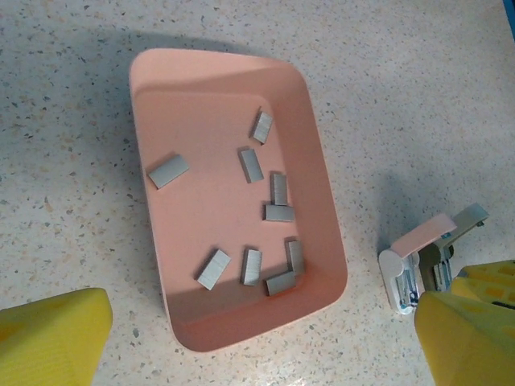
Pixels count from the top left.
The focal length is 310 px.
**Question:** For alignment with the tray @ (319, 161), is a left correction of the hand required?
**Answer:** No.

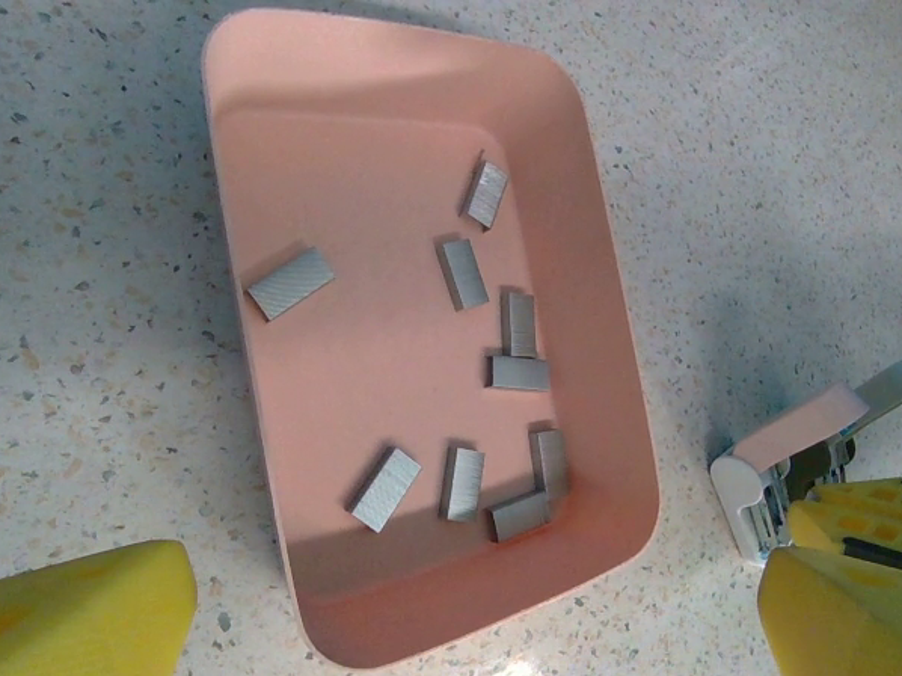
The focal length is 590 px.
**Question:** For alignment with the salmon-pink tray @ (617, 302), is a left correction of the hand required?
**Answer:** No.

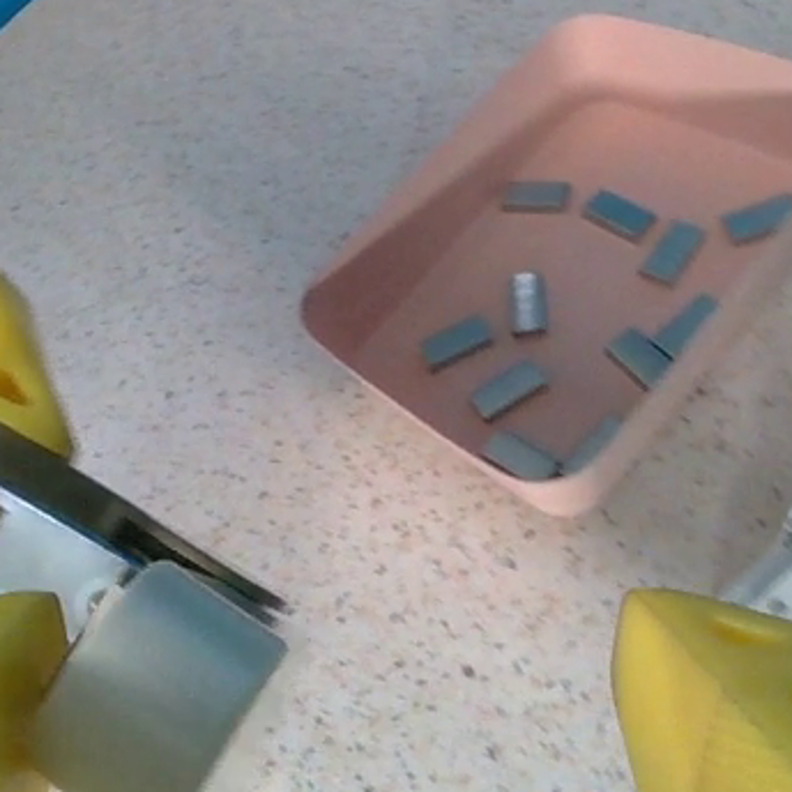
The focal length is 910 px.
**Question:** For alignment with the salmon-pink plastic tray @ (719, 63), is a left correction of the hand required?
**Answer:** No.

